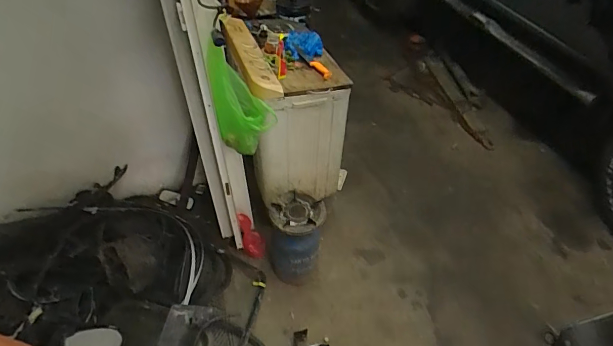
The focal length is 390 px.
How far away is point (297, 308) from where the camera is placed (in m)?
1.52

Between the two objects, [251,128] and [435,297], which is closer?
[251,128]

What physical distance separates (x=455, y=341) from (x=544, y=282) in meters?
0.73

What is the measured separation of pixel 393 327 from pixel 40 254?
1.45 meters

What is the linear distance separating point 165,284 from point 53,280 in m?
0.44

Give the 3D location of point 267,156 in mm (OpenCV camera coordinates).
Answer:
(-153, -64, 1524)

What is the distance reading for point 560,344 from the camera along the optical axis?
1.553 feet

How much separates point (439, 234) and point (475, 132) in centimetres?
94.6

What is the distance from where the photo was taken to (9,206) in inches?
71.76

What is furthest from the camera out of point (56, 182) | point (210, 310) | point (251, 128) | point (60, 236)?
point (56, 182)

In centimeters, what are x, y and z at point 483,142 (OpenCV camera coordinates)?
(112.3, -19.3, 240.9)

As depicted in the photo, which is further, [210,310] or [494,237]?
[494,237]

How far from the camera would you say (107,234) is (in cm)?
162.6

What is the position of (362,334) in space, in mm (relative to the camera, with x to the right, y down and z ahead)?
(212, 609, 1446)

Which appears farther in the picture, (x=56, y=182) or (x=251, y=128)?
(x=56, y=182)

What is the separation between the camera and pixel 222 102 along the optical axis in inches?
48.13

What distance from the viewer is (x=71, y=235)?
1652 mm

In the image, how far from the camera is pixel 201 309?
56.70 inches

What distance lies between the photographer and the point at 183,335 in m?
1.33

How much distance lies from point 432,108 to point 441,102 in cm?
7.3

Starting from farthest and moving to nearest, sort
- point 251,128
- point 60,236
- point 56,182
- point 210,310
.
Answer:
point 56,182, point 60,236, point 210,310, point 251,128

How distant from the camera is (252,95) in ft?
4.15

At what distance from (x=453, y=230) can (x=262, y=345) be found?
3.318 ft
